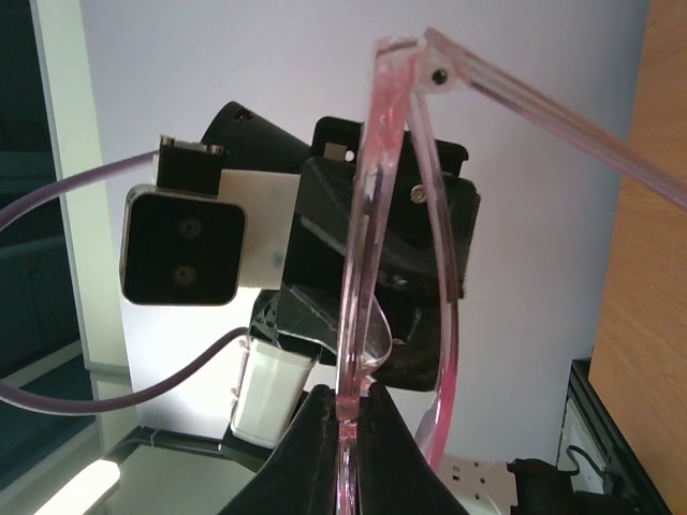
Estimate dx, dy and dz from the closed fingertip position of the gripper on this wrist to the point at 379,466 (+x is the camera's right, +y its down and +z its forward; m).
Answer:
(0.004, -0.003, -0.038)

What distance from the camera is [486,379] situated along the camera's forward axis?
778mm

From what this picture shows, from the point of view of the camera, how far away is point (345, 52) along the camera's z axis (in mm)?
690

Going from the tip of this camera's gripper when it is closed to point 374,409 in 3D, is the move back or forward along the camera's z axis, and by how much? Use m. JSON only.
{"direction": "back", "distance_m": 0.021}

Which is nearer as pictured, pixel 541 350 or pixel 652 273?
pixel 652 273

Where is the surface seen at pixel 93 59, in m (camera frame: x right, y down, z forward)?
(-0.482, -0.379, 0.804)

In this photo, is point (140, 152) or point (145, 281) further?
point (140, 152)

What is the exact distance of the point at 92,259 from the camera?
3.453 ft

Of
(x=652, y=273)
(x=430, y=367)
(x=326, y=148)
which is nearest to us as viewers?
(x=430, y=367)

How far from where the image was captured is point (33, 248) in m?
2.005

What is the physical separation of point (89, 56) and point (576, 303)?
100.5 centimetres

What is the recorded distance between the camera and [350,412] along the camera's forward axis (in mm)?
77

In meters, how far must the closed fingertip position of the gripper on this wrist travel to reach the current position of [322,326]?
0.042

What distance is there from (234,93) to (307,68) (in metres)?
0.143

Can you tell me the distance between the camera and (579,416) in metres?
0.672

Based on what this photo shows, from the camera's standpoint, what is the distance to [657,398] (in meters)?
0.448

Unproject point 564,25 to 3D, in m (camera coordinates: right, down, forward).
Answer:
(0.324, -0.338, 0.609)

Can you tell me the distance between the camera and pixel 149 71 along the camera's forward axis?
779 mm

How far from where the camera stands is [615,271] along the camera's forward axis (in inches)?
22.62

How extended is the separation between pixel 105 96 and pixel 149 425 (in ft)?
2.397

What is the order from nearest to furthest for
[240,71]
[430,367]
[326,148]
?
[430,367], [326,148], [240,71]

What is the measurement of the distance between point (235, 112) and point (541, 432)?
811 millimetres

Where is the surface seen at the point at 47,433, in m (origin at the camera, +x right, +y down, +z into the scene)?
(-1.483, 0.897, 2.085)

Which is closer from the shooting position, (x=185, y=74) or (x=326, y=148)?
(x=326, y=148)

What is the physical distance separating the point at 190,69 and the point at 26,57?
1.948m

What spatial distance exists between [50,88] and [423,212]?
118.2 centimetres

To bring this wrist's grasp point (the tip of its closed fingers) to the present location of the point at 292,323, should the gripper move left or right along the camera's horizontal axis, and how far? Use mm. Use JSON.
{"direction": "left", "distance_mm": 20}
